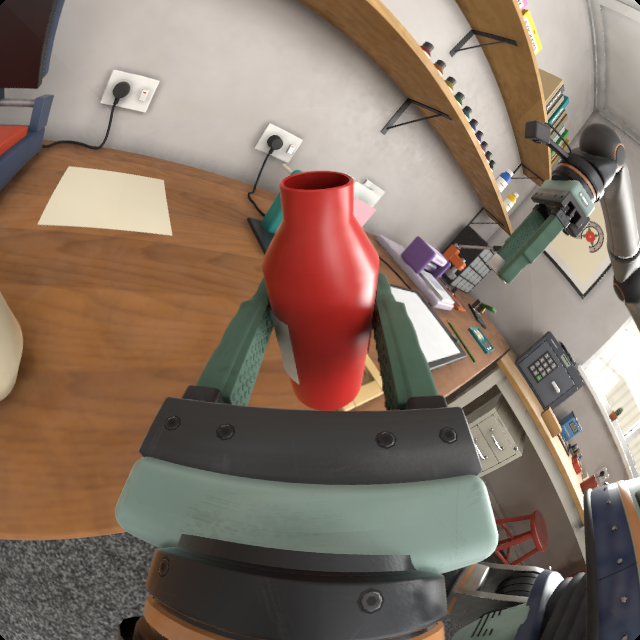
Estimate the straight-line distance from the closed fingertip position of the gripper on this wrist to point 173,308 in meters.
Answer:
0.157

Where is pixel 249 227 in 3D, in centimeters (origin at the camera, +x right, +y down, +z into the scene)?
(-11.9, -15.6, 42.9)

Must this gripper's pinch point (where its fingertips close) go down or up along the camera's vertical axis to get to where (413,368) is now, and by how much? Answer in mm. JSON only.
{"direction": "down", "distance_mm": 39}

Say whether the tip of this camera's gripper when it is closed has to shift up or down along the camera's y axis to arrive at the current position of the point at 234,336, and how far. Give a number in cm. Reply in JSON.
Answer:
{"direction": "down", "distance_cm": 2.9}

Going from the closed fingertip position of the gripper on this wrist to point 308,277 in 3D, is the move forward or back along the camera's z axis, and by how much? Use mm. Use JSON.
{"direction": "back", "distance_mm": 69}

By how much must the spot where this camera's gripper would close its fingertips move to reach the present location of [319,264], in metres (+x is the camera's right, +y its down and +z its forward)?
(-0.003, 0.002, -0.070)

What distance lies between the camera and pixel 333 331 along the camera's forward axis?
115 millimetres

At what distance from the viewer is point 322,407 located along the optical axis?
16.8 centimetres

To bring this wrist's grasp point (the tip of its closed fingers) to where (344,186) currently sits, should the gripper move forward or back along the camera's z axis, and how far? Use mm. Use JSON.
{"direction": "back", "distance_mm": 82}

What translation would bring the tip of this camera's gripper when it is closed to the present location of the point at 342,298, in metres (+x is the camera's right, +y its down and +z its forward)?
(0.005, 0.014, -0.064)

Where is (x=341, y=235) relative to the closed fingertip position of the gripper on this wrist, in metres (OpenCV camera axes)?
(0.005, -0.009, -0.071)

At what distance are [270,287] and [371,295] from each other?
43 mm

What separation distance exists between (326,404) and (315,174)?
0.130 metres

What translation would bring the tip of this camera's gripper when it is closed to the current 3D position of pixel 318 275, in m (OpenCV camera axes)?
(-0.004, 0.006, -0.069)

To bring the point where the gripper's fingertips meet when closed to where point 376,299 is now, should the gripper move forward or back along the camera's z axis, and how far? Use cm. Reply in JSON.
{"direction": "back", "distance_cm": 3.6}

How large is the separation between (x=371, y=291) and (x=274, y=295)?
1.60 inches

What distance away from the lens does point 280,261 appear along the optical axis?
0.102 metres

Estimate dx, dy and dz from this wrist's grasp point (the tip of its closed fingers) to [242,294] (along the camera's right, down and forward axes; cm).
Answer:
(-9.3, -0.7, 13.9)

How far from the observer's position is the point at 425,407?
72 millimetres

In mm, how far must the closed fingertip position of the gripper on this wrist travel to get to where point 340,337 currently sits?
57
